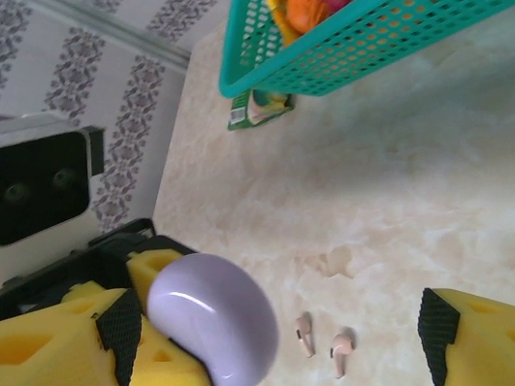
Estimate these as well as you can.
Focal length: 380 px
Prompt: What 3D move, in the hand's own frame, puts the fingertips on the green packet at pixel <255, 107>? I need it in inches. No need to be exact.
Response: You'd move 1 in to the left, 3 in down and 16 in forward.

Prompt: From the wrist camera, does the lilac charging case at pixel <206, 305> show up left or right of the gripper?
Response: My answer: left.

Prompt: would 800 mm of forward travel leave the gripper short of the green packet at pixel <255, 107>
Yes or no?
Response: No

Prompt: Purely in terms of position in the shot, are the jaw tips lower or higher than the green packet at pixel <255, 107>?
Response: In the shot, the jaw tips appear lower than the green packet at pixel <255, 107>.

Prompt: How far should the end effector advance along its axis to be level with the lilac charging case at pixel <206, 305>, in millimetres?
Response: Approx. 15 mm.

